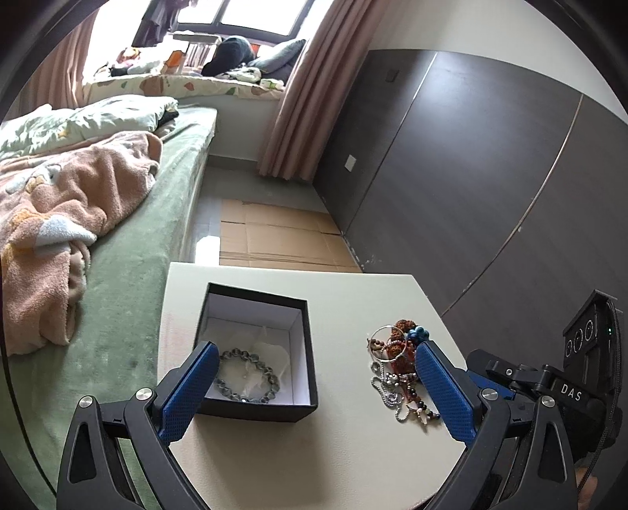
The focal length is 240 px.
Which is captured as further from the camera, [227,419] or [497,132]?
[497,132]

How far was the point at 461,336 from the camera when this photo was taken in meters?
0.678

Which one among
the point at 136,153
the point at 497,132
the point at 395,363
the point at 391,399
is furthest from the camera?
the point at 497,132

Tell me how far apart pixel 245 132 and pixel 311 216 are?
2.527 feet

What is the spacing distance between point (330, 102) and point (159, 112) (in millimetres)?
1136

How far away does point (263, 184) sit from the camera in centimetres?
155.0

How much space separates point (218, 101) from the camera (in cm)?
117.5

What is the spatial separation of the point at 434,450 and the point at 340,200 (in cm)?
138.8

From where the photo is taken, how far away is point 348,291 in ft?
1.235

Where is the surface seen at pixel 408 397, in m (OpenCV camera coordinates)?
(0.118, 0.160, 0.265)

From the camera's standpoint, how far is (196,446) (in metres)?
0.152

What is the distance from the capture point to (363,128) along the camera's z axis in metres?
1.220

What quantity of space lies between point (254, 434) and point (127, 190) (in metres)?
0.417

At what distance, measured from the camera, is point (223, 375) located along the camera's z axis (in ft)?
0.688

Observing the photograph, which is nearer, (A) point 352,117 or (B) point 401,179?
(B) point 401,179

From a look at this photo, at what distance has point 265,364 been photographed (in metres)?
0.231

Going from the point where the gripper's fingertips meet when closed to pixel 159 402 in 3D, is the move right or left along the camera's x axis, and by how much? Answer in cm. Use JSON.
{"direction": "left", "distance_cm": 5.2}

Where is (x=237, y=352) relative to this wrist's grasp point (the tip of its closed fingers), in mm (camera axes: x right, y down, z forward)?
(-80, 46, 97)

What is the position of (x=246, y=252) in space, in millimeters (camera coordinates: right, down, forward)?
(-306, -92, 1028)

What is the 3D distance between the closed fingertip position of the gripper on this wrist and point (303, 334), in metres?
0.104

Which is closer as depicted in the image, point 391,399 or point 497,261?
point 391,399

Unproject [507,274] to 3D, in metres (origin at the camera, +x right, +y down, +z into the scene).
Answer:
(0.561, 0.005, 0.545)

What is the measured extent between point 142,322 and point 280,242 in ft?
3.156

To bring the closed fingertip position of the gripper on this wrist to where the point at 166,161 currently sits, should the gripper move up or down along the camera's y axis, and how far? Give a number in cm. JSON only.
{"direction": "up", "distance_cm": 32.2}

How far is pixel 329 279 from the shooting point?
0.380m

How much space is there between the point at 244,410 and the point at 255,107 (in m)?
1.685

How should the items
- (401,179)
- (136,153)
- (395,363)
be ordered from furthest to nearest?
(401,179) > (136,153) > (395,363)
